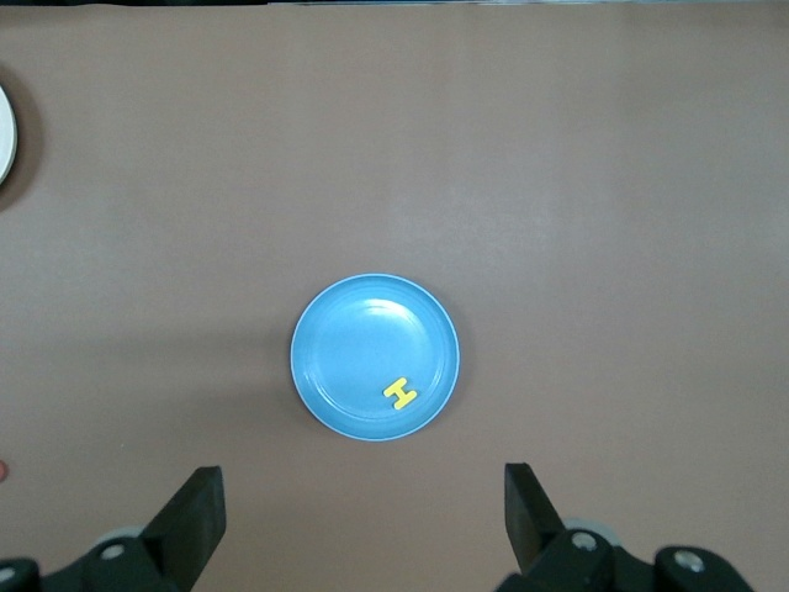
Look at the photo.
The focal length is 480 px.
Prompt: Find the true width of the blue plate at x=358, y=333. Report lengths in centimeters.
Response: 19.9 cm

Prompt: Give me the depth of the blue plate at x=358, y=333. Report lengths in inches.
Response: 22.6 in

